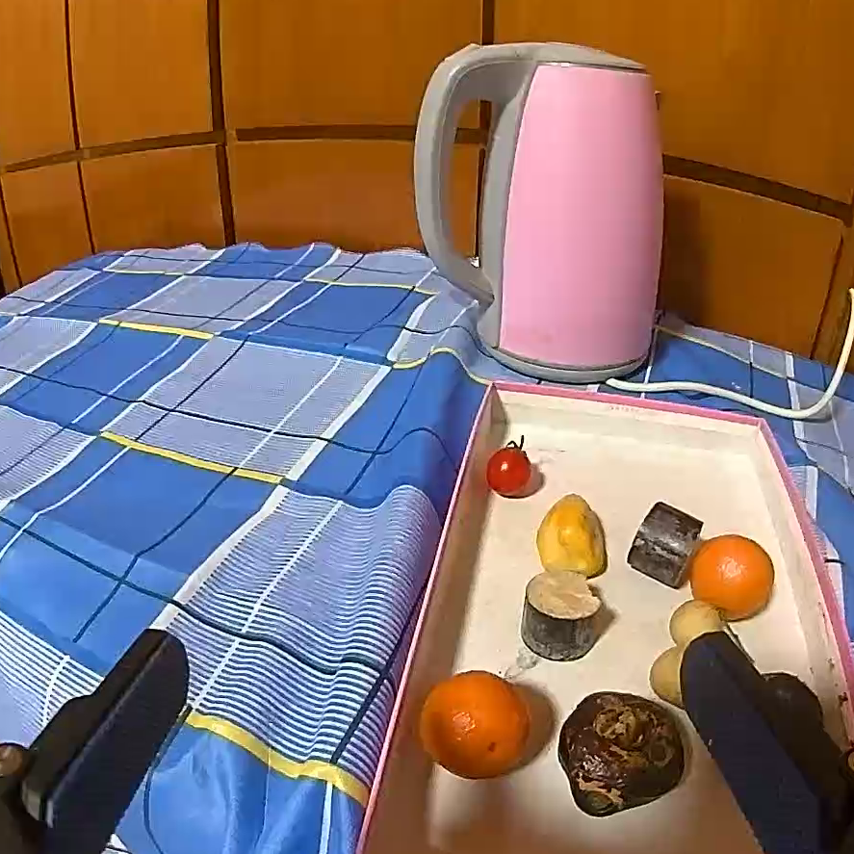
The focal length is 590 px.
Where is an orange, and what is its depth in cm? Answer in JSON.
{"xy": [473, 729], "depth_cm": 18.1}
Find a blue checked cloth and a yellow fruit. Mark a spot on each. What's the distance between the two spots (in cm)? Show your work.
Blue checked cloth: pixel (216, 446), depth ≈ 37.5 cm
Yellow fruit: pixel (569, 537), depth ≈ 27.1 cm
Offset across the image ≈ 21.3 cm
Depth offset = 37.5 − 27.1 = 10.4 cm
Distance = √(offset across the image² + depth offset²) = √(21.3² + 10.4²) = 23.7 cm
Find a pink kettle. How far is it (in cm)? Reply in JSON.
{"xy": [563, 281], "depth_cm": 39.0}
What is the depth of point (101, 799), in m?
0.07
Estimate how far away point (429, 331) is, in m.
0.48
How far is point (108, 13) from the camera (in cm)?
61.1
